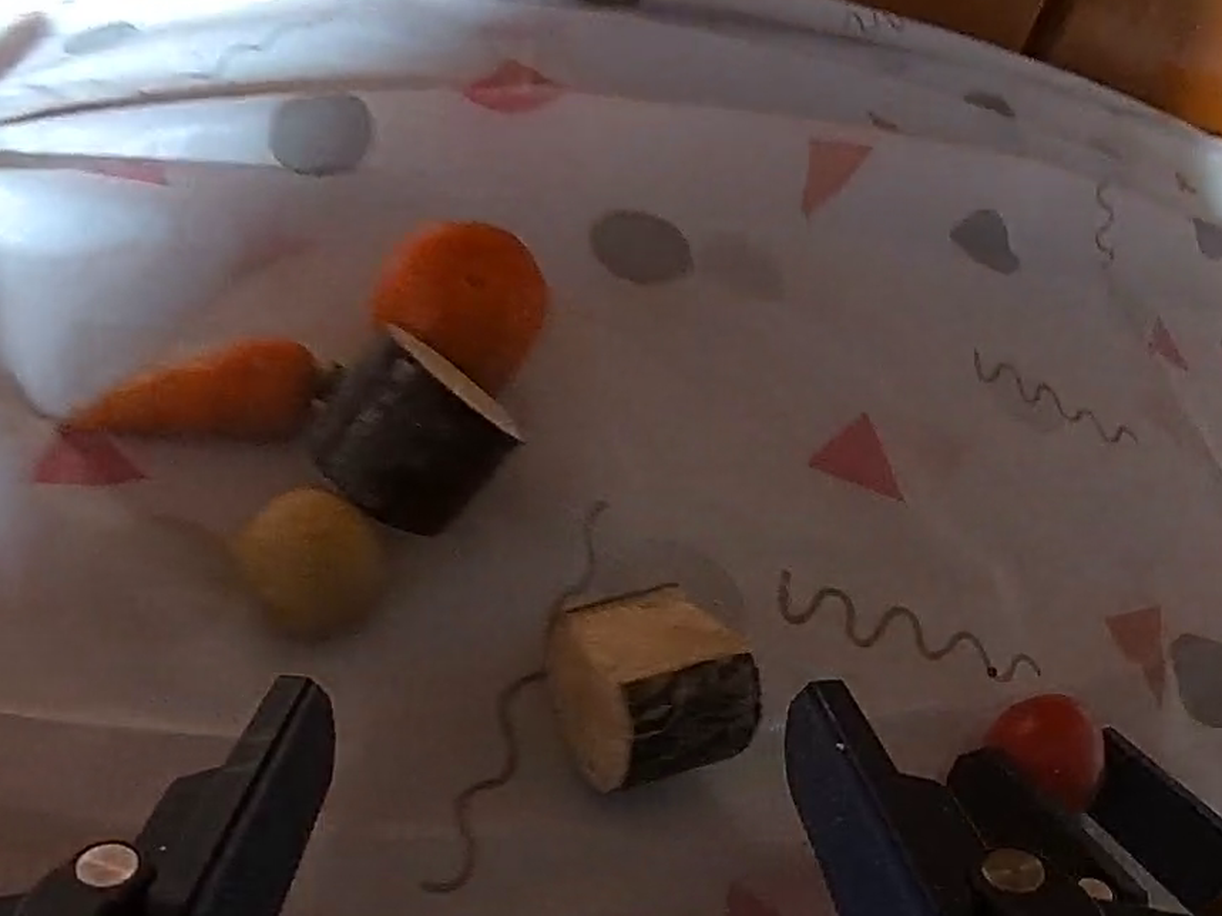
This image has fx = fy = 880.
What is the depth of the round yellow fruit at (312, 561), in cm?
15.8
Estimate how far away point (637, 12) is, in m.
0.355
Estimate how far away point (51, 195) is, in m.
0.205
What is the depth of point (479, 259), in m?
0.184
